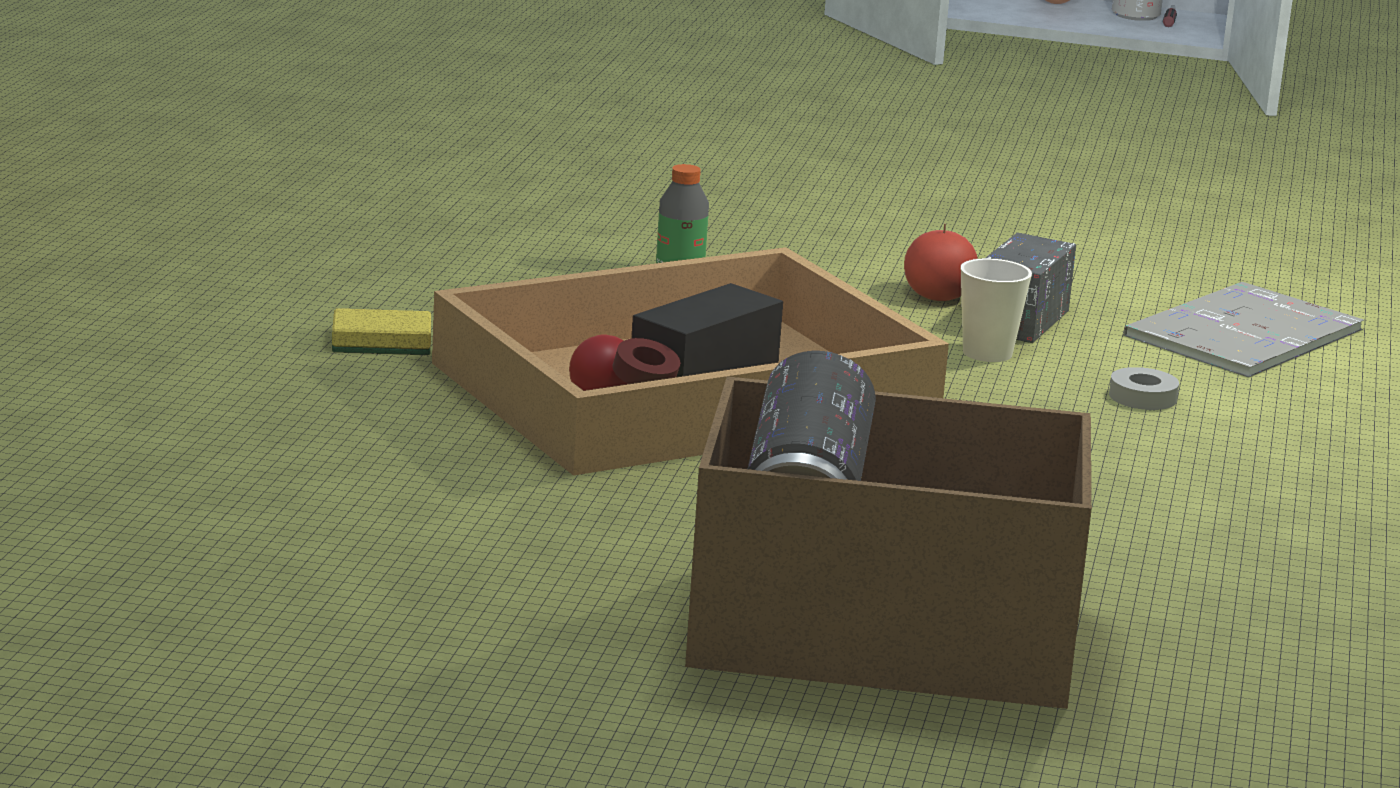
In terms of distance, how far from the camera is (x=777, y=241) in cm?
337.3

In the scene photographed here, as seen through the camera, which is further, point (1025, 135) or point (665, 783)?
point (1025, 135)

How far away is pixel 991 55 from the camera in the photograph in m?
4.197

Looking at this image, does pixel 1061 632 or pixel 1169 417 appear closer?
pixel 1061 632

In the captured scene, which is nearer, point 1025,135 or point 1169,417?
point 1169,417

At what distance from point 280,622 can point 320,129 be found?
1367 millimetres

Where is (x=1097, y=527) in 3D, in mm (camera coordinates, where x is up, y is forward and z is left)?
(-119, 2679, -353)

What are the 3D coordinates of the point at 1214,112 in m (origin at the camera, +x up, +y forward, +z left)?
(0.373, 3.994, -0.681)

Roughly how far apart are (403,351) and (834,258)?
0.580 metres

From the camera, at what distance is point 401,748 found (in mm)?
2216

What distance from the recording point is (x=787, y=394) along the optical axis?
2.372 m

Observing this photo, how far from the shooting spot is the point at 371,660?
2346 millimetres

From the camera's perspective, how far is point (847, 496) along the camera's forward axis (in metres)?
2.302

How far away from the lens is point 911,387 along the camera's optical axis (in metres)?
2.875

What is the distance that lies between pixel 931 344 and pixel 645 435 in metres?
0.314

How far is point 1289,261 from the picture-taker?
3422mm

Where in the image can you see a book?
(1244,328)

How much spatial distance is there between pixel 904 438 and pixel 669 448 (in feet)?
1.093

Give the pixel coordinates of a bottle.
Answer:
(682, 217)
